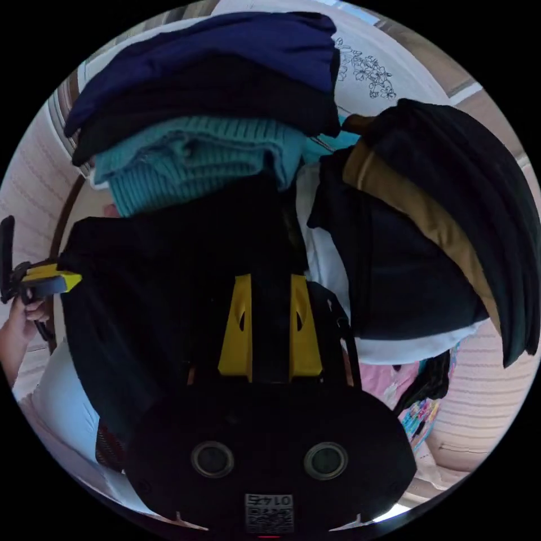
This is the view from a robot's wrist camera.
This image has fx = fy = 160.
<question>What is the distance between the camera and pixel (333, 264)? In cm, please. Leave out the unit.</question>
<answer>15</answer>
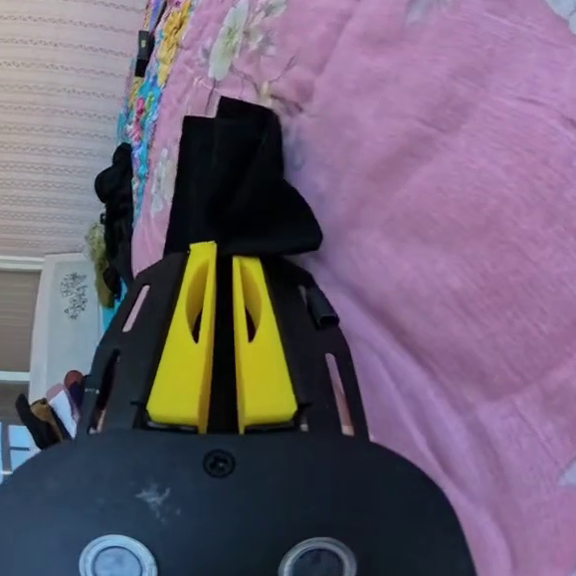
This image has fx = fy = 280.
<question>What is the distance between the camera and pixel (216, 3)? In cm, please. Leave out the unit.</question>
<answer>23</answer>
